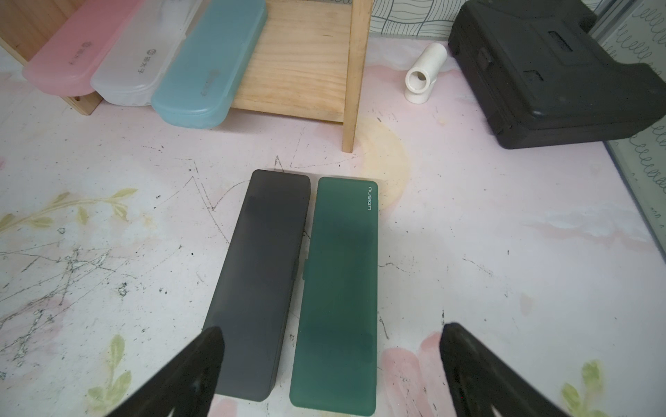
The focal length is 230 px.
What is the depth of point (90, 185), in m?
0.291
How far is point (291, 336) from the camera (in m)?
0.221
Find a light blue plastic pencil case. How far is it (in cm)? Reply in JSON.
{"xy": [195, 93], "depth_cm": 24.0}
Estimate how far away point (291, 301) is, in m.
0.235
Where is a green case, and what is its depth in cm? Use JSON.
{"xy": [334, 378], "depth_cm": 18.6}
